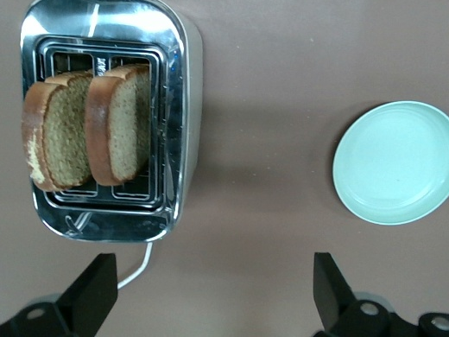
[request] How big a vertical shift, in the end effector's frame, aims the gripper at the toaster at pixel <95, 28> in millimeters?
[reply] Up 142 mm.
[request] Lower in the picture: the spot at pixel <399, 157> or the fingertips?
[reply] The fingertips.
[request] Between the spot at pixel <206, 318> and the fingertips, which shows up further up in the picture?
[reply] The fingertips.
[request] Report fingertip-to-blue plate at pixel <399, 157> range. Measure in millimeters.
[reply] Roughly 438 mm.
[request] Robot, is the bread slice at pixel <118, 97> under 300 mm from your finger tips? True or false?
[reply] True.
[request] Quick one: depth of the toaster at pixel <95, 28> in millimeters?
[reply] Roughly 288 mm.
